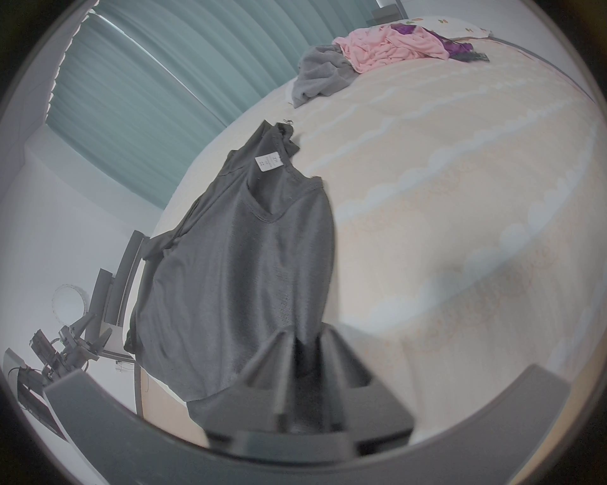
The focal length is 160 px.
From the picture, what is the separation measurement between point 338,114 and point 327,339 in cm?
26.8

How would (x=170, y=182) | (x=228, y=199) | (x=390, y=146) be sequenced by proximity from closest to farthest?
(x=390, y=146), (x=228, y=199), (x=170, y=182)

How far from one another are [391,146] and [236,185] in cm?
24.6

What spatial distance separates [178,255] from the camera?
0.30 meters

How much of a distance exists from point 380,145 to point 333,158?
4.8 centimetres

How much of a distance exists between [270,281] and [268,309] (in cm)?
2.5

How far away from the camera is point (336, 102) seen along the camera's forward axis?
0.22 metres

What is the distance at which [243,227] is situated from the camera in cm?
18.2

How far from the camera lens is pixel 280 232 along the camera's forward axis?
0.17m

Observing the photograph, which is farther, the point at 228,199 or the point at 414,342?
the point at 228,199

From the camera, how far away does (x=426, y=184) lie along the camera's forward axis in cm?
9.2

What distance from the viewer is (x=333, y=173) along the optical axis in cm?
14.4

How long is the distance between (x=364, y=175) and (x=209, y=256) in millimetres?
238

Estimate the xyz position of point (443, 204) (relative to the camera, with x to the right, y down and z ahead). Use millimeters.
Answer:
(87, -24, 81)

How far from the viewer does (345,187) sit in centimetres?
12.9

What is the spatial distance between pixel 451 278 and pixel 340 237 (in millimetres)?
74

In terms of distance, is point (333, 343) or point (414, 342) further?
point (333, 343)

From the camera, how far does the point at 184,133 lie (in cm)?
118.6

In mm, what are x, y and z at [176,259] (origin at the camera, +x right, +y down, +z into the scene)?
(-269, 35, 296)

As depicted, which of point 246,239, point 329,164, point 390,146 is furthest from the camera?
point 246,239

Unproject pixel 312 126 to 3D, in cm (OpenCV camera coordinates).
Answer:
(1.4, -17.6, 21.6)

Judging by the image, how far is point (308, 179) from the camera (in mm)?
162

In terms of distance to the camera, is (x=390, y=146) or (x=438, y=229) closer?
(x=438, y=229)
